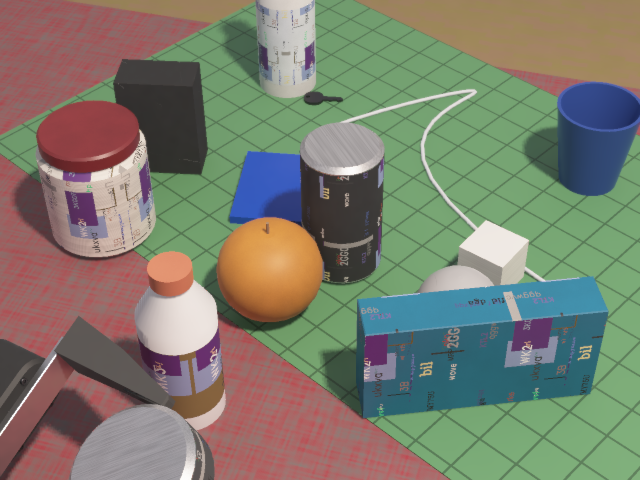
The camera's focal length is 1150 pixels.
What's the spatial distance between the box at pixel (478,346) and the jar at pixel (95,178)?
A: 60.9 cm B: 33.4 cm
B
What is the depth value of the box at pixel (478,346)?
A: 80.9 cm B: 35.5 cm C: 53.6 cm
A
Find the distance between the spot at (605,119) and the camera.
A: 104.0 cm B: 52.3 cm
A
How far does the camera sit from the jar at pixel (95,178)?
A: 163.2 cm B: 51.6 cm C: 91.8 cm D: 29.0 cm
C
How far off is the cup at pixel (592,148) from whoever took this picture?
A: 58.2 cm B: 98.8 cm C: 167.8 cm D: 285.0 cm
B
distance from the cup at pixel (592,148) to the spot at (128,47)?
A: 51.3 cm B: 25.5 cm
A
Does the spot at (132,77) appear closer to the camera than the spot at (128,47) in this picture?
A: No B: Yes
B
